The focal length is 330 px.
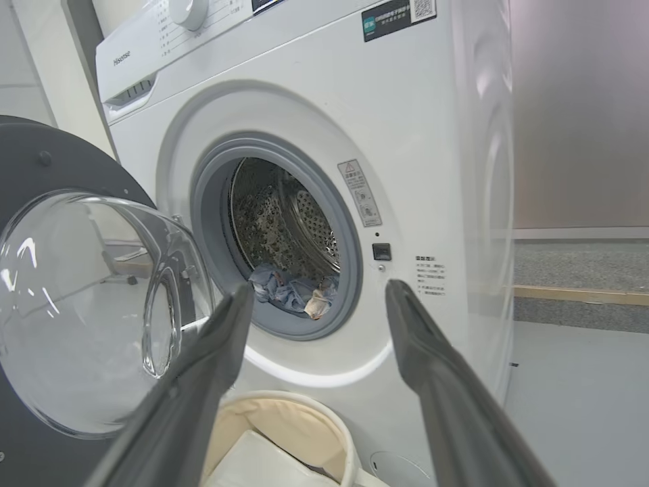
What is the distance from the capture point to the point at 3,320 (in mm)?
306

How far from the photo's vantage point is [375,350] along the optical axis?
473mm

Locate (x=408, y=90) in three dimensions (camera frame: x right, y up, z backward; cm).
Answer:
(7.9, 14.4, -31.2)

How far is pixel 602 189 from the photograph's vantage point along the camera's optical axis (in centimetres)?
101.0

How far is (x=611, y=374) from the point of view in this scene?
73.3 cm

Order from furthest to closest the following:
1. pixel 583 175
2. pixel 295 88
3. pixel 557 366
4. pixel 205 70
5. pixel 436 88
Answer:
pixel 583 175 → pixel 557 366 → pixel 205 70 → pixel 295 88 → pixel 436 88

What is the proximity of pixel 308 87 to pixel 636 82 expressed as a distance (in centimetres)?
105.4

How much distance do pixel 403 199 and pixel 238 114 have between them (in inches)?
10.09

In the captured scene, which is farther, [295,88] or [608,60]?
[608,60]

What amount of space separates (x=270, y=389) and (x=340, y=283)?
307 millimetres

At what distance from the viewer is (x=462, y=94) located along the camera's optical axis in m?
0.309

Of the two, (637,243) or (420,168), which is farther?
(637,243)

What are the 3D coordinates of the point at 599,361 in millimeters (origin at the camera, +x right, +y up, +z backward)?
(653, -281, -774)

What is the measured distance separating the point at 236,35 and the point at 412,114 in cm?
23.6

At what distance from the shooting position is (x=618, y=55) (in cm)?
87.2

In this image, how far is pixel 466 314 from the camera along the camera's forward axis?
1.197 feet

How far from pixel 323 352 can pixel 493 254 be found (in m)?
0.299

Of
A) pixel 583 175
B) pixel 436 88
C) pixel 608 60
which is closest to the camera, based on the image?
pixel 436 88

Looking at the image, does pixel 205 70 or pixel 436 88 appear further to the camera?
pixel 205 70

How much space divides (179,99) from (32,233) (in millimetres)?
259

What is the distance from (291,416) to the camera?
0.584 m

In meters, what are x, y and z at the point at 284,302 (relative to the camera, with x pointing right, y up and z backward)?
(-0.076, -0.113, -0.636)

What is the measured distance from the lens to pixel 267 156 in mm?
444
